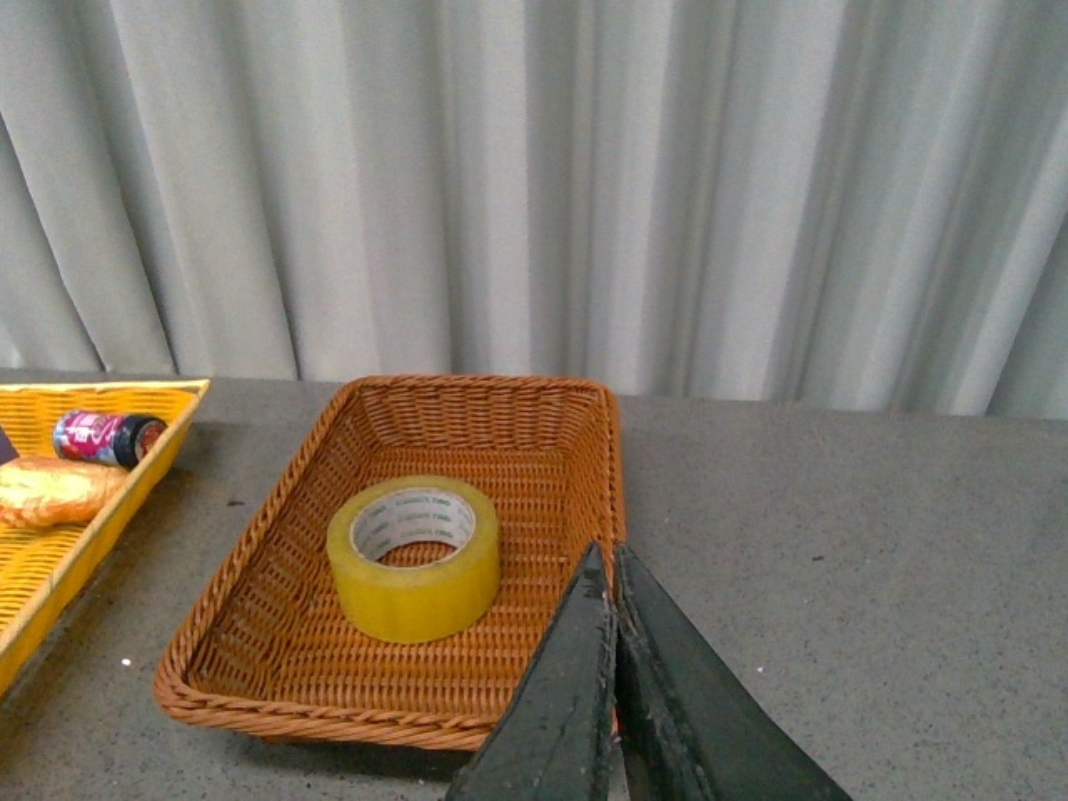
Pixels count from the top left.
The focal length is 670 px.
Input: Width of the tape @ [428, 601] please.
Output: The real width of the tape @ [428, 601] is roughly 10.2 centimeters.
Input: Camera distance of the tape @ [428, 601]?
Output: Measured from the camera, the tape @ [428, 601] is 39.6 centimeters away.
